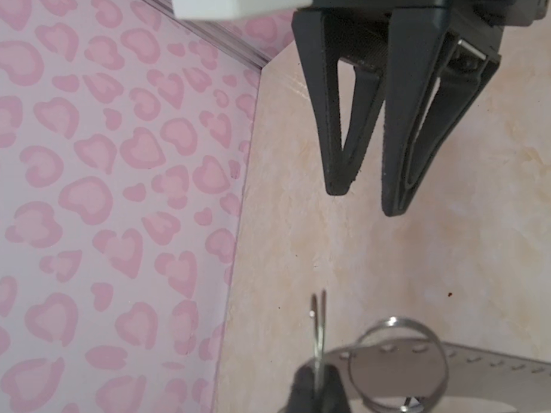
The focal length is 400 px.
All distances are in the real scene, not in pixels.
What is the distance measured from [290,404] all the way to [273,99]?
0.748 metres

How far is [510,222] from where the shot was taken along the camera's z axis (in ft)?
1.110

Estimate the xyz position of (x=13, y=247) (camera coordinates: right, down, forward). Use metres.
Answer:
(-0.340, 0.046, 0.574)

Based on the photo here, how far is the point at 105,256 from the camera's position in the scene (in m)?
0.636

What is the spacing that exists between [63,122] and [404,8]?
0.640 m

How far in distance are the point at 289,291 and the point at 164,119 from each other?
1.267ft

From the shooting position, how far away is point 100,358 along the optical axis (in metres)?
0.600

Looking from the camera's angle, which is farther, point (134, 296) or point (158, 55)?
point (158, 55)

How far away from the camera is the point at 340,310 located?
1.566 feet

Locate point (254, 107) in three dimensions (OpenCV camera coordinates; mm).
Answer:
(-44, -208, 888)

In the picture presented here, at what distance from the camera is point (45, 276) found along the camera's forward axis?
0.587m

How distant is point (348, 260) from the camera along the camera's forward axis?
1.605 feet

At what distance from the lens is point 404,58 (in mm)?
135

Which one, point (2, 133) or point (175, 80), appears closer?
point (2, 133)

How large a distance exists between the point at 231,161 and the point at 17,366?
1.439ft

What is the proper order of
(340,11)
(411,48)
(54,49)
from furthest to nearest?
(54,49)
(340,11)
(411,48)

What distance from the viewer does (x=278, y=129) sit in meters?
0.735

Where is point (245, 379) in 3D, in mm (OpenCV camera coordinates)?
(-37, 219, 591)

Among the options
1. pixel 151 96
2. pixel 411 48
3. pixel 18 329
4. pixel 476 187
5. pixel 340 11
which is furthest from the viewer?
pixel 151 96

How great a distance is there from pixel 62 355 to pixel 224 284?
0.828 feet

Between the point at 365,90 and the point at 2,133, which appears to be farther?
the point at 2,133

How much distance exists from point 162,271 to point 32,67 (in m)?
0.357

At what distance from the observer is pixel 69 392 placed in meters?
0.571
